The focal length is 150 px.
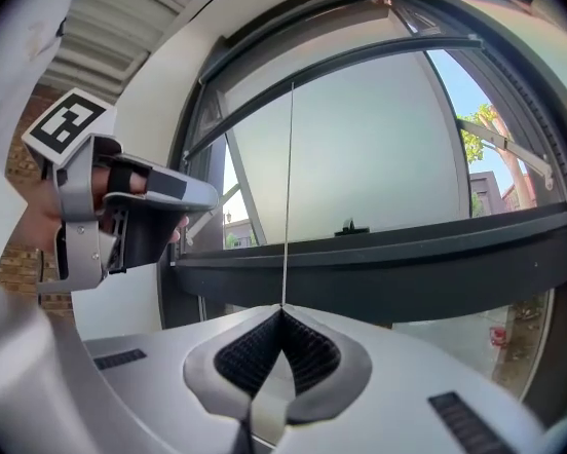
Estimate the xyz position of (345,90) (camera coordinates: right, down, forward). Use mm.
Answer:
(200, -442, 390)

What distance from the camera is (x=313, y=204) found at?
0.549 meters

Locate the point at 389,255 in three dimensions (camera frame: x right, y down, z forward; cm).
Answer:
(10.4, 2.8, 13.4)

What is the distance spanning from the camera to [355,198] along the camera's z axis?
18.66 inches

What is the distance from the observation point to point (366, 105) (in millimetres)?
378

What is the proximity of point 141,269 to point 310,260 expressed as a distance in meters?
0.474

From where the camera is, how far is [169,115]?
0.445 metres

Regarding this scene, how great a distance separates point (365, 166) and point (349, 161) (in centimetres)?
5.1

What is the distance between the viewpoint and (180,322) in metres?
0.376

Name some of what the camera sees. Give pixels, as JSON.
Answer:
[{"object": "thin white pull cord", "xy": [288, 190]}]

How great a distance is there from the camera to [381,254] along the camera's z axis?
5.45 inches

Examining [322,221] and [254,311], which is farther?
[322,221]

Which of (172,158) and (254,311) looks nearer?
(254,311)

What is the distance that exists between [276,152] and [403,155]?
0.431 m

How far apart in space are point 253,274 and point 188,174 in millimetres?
403

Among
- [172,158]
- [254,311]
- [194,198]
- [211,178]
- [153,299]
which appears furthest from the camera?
[211,178]

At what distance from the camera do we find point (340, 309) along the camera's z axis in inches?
6.54

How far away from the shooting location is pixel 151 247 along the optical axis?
5.21 inches
